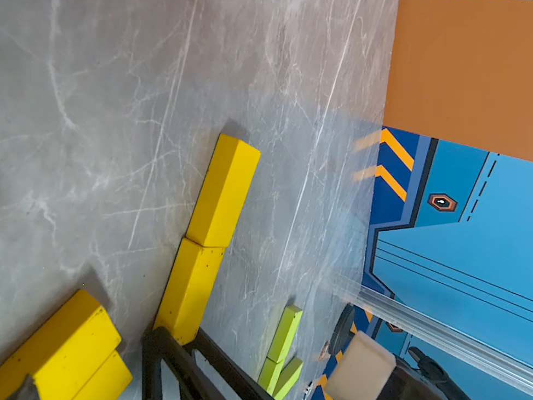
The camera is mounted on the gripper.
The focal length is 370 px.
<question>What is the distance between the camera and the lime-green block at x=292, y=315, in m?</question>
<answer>0.432</answer>
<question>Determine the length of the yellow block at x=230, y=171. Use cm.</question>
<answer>6.0</answer>
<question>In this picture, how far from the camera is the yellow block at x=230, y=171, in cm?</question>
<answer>20.8</answer>
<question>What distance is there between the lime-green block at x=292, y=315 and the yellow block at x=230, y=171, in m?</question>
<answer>0.277</answer>
